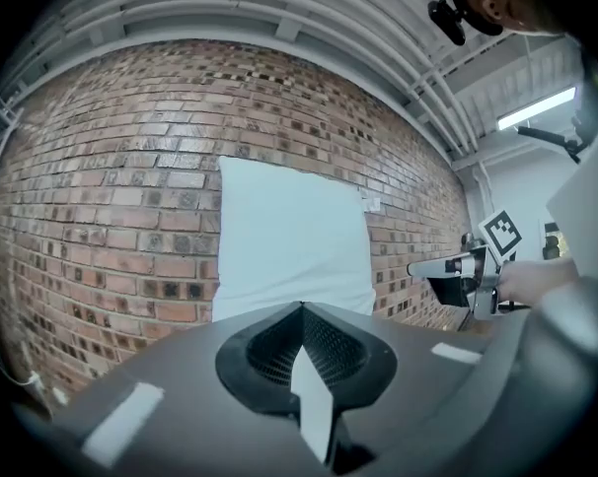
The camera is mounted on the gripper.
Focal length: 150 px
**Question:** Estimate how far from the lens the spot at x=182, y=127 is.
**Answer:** Approximately 338 mm

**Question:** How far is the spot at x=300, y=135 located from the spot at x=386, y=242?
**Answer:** Approximately 589 mm

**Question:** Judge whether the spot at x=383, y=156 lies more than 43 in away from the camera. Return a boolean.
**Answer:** False

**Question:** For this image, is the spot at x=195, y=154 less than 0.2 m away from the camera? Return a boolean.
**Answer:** False

